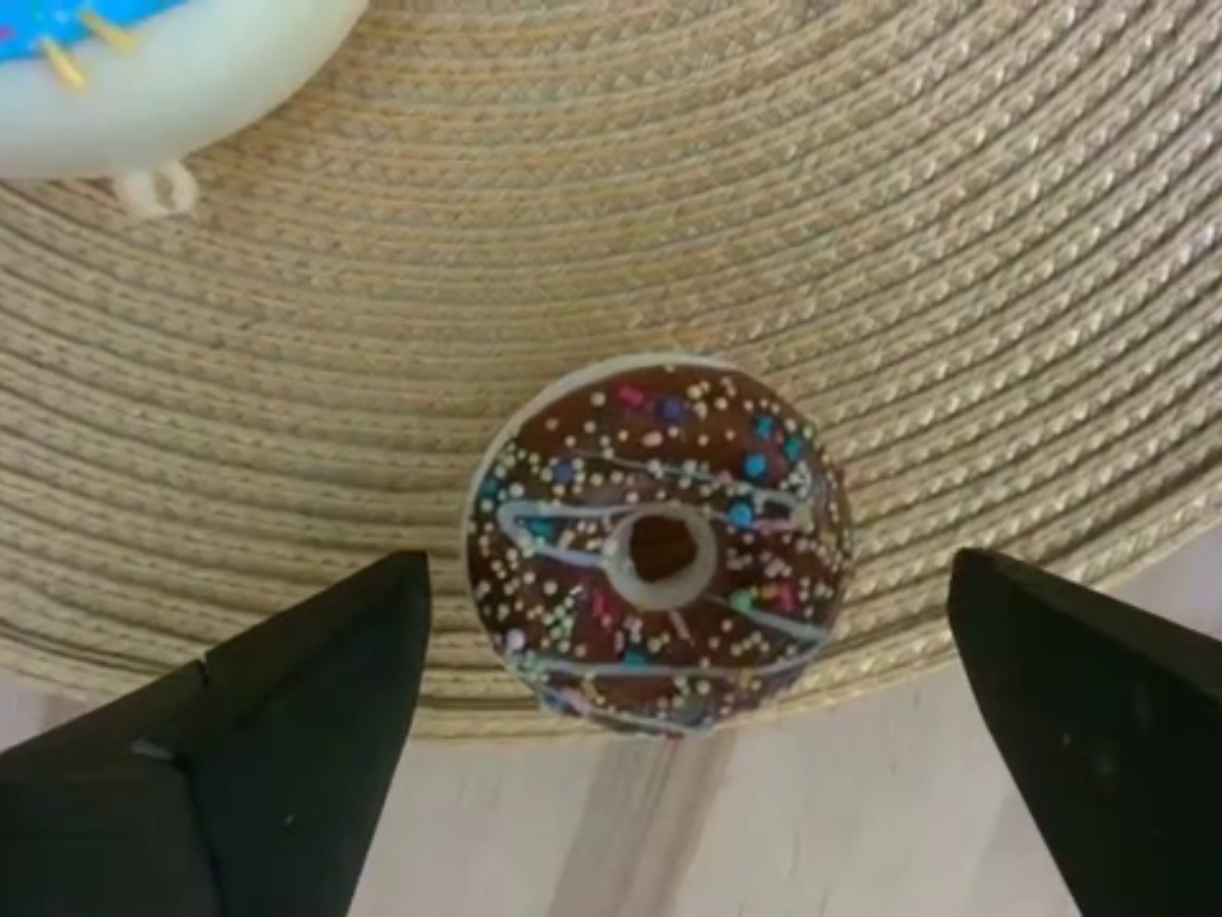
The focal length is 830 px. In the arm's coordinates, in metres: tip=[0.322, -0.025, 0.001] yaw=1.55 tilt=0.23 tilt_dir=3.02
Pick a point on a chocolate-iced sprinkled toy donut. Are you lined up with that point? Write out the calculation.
Chocolate-iced sprinkled toy donut: at (655, 508)
Spot straight below the gripper: (713, 595)
Error right in the image ≈ -0.008 m
Error up in the image ≈ 0.014 m
Image right, in the arm's axes = (cos(yaw), sin(yaw)) = (cos(1.55), sin(1.55)) = (0.021, 1.000)
Image up, in the arm's axes = (-sin(yaw), cos(yaw)) = (-1.000, 0.021)
Move = error right × image right + error up × image up = -0.008 × (0.021, 1.000) + 0.014 × (-1.000, 0.021) = (-0.014, -0.008) m
Goal = tip + move = (0.322, -0.025) + (-0.014, -0.008) = (0.308, -0.033) m
Distance to move = √((-0.014)² + (-0.008)²) = 0.016 m
Lined up (within 0.02 m)? 0.016 < 0.02, so yes
